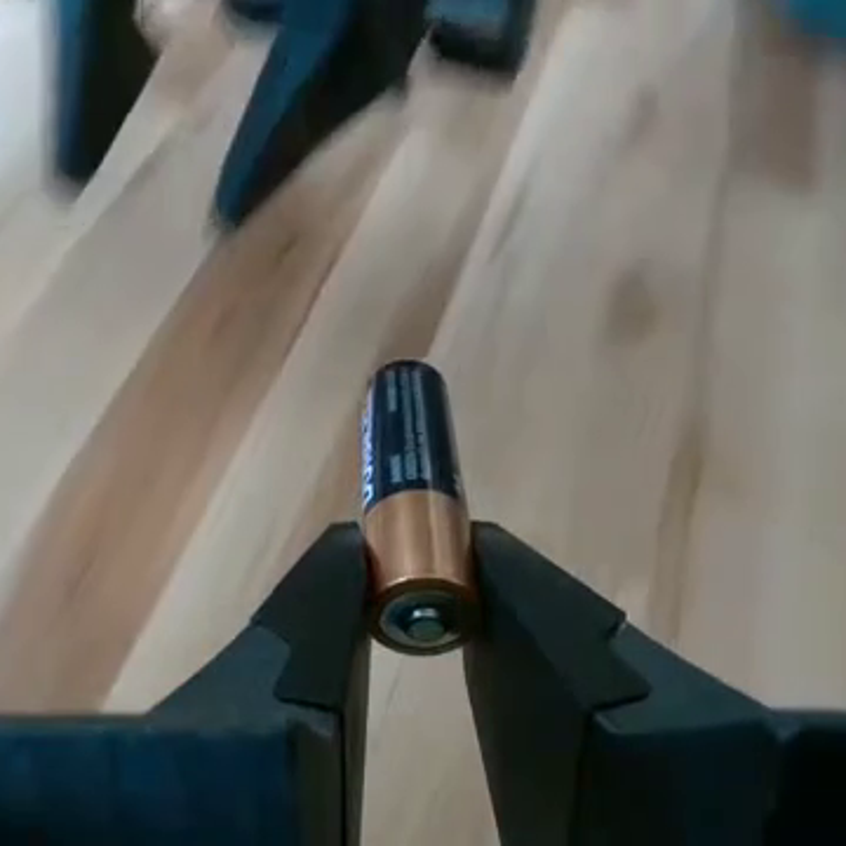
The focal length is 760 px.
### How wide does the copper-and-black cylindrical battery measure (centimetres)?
1.3 cm

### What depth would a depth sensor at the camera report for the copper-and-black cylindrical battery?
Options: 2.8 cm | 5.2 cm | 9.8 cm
9.8 cm

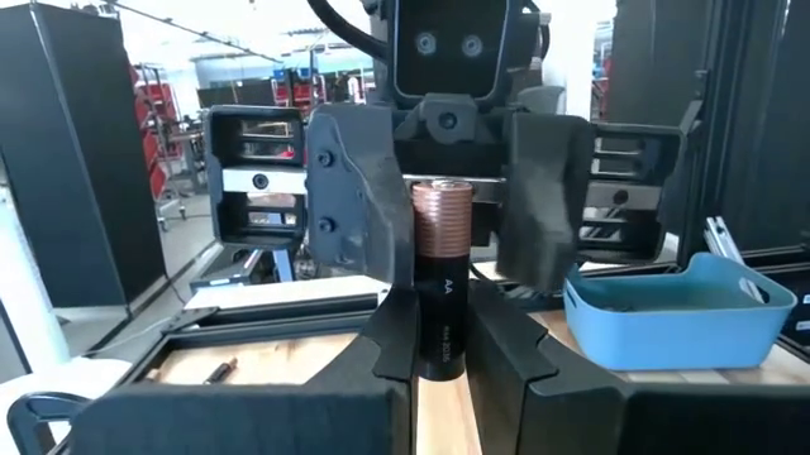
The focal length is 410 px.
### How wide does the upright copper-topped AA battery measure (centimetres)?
1.2 cm

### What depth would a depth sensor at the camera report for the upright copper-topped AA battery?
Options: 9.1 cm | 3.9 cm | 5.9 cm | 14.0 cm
9.1 cm

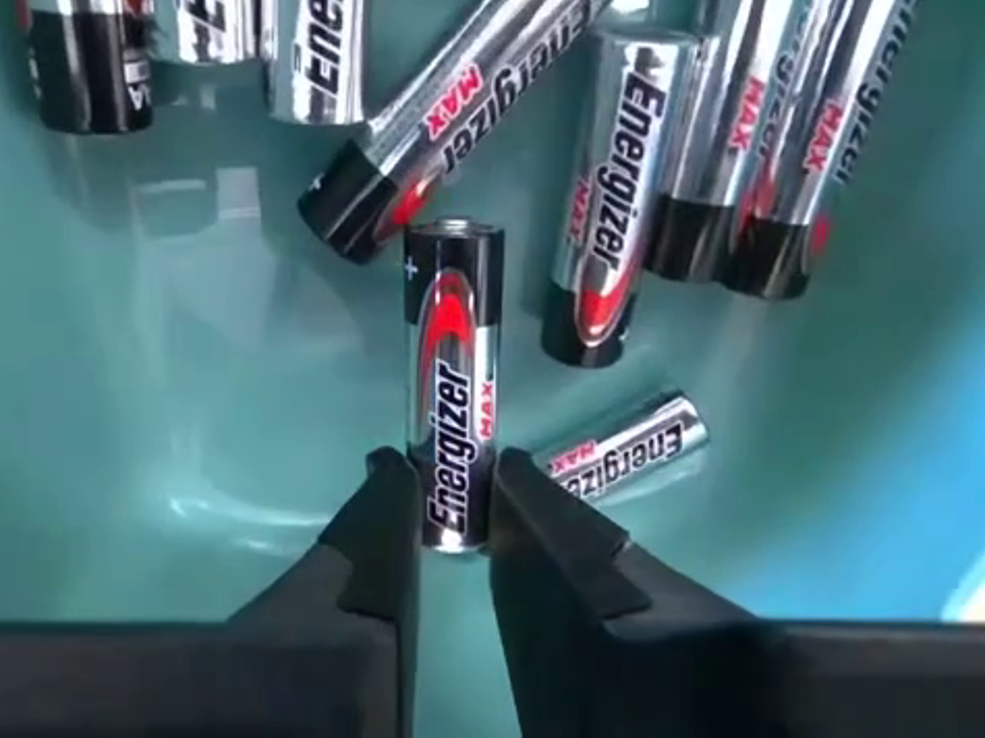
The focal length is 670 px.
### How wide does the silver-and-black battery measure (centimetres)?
1.2 cm

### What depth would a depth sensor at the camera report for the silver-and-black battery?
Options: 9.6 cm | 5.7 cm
9.6 cm

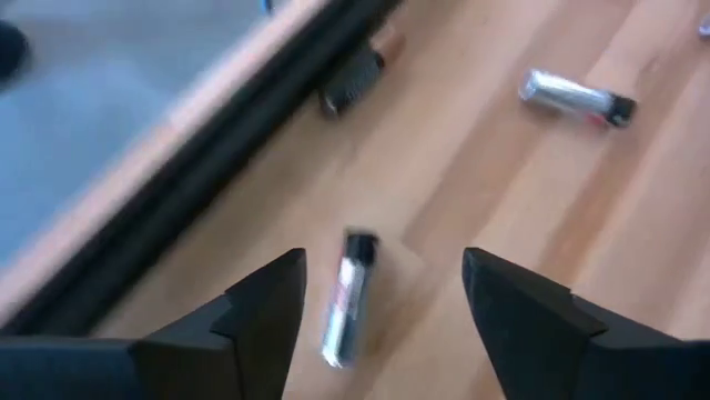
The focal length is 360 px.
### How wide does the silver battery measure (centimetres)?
1.2 cm

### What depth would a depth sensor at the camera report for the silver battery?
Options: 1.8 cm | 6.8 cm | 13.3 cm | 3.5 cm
13.3 cm

